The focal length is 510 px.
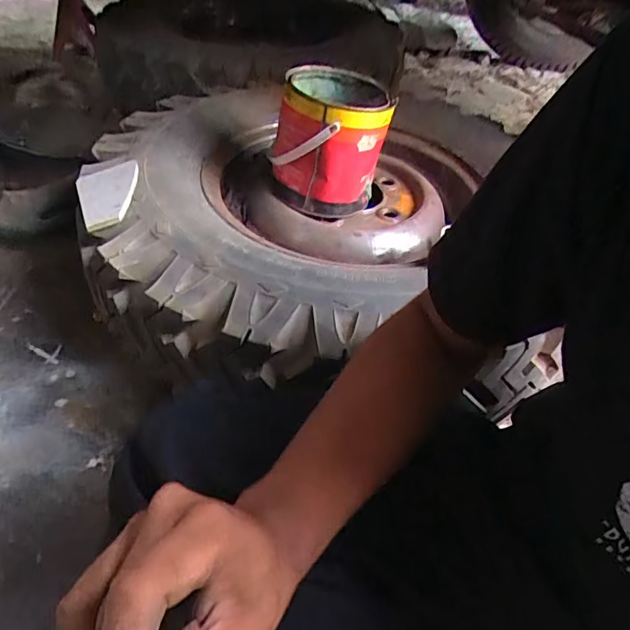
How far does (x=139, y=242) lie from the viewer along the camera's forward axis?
58.8 cm

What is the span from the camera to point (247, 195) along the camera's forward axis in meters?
0.757

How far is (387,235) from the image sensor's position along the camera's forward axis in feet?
2.310

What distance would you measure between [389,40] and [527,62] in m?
0.886

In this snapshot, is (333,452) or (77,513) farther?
(77,513)

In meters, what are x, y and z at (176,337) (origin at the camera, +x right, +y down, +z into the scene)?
(-0.149, 0.025, 0.542)

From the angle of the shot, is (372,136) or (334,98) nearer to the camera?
(372,136)

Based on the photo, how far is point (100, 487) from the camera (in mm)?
598

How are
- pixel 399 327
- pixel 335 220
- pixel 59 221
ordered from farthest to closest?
pixel 59 221 → pixel 335 220 → pixel 399 327

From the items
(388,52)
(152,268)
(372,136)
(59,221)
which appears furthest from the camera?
(388,52)

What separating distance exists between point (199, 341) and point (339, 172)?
0.288m

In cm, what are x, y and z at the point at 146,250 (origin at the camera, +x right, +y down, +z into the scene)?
(-19.4, -7.4, 58.1)

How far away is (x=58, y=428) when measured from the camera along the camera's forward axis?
2.074ft

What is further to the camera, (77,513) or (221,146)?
(221,146)

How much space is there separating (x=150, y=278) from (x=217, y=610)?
1.360 feet

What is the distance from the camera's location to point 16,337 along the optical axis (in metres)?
0.737

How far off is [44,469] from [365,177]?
54.9 centimetres

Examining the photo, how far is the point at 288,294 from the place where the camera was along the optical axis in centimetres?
53.9

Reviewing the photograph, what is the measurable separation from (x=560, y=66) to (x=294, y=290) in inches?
63.73

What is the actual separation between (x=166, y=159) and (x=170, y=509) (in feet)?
2.005

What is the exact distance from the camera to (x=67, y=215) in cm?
81.1

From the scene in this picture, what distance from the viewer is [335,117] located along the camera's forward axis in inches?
24.04

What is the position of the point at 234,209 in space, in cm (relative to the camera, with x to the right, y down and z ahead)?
(-12.1, -15.8, 75.9)
